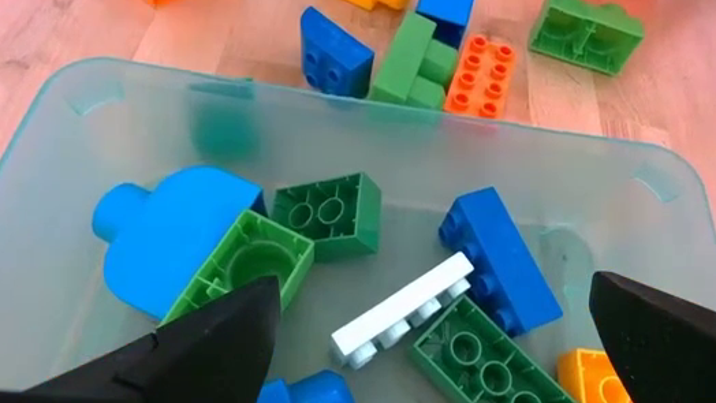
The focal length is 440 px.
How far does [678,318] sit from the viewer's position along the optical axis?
7.3cm

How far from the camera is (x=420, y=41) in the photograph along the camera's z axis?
0.243m

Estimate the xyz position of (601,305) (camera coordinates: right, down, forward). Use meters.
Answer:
(0.057, 0.024, 0.098)

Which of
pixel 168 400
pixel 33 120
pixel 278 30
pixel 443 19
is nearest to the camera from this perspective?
pixel 168 400

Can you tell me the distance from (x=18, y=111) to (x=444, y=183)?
21.9cm

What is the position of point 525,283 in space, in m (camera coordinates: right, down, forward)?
(0.070, 0.034, 0.180)

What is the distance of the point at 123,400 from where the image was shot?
57 mm

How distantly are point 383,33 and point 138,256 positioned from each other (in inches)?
7.85

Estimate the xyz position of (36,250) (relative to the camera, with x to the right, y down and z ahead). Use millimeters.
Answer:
(-113, 17, 163)

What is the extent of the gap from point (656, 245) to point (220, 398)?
0.190 m

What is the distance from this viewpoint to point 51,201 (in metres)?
0.168

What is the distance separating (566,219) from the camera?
226 mm

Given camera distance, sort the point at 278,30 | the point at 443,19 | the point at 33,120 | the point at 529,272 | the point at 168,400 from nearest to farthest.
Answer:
the point at 168,400, the point at 33,120, the point at 529,272, the point at 443,19, the point at 278,30

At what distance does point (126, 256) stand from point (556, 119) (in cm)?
24.1

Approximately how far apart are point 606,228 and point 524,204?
4.7 centimetres

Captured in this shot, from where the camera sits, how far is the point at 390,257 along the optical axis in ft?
0.704

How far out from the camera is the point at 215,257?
16.9 cm

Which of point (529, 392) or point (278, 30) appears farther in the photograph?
point (278, 30)

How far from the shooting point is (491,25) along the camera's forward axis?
0.987 ft

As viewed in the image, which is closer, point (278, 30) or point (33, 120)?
point (33, 120)

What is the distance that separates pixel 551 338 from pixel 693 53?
0.258 metres

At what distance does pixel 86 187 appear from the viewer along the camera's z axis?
18.8cm
